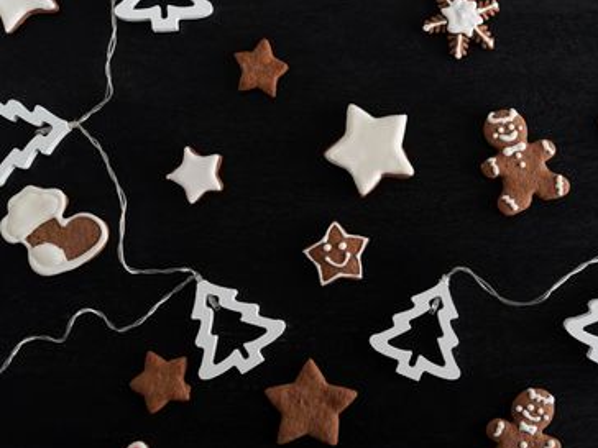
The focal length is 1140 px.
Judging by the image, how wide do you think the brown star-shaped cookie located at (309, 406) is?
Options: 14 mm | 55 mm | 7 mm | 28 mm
55 mm
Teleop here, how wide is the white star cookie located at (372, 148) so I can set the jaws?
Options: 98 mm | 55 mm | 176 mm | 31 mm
55 mm
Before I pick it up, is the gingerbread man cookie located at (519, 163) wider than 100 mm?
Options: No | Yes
No
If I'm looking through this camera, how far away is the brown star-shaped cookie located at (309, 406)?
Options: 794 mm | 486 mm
794 mm
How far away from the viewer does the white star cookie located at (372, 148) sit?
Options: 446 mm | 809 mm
809 mm
